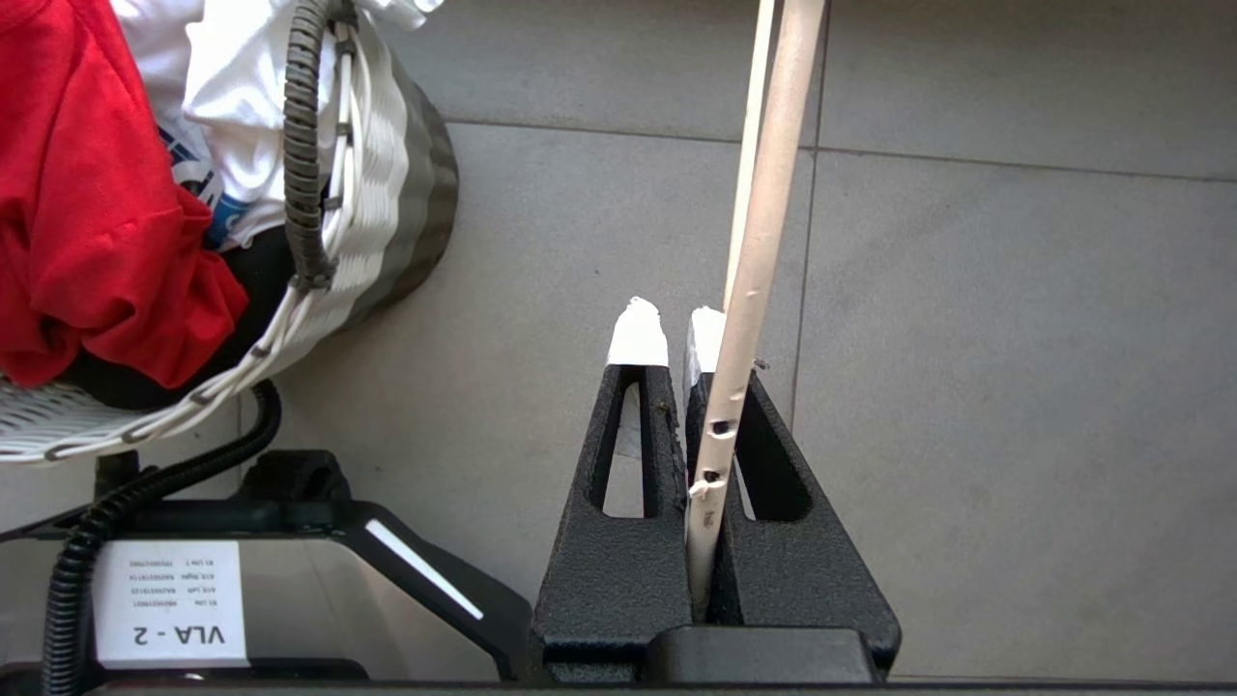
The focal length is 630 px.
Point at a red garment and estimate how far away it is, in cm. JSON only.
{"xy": [118, 291], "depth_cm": 26.8}
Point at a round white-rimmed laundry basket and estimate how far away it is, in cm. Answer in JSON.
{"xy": [367, 233], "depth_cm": 36.4}
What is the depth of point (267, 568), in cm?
43.9
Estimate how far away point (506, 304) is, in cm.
67.5
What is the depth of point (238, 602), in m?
0.441
